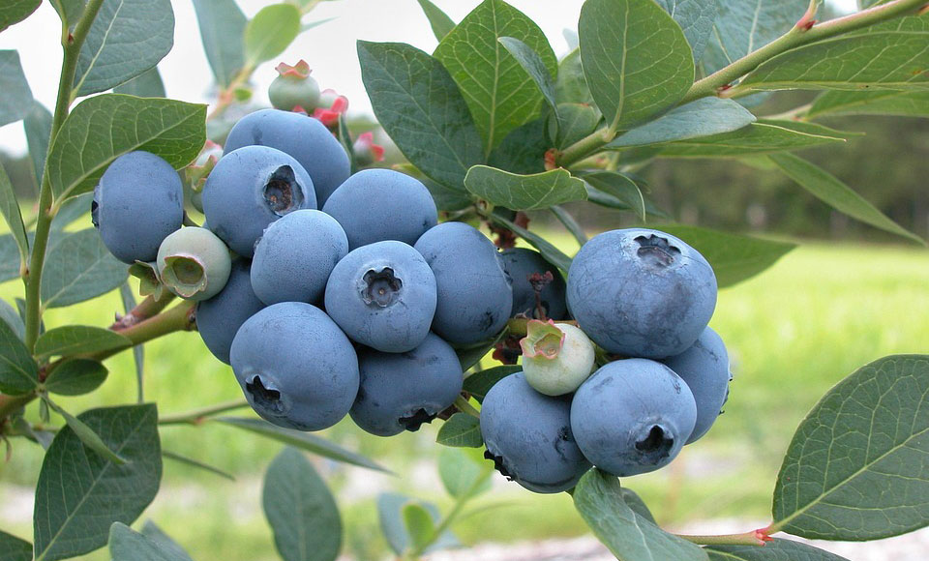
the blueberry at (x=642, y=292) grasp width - 1.9 cm
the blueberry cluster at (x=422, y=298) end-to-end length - 8.5 cm
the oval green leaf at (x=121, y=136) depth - 16.8 cm
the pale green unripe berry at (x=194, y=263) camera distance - 16.1 cm
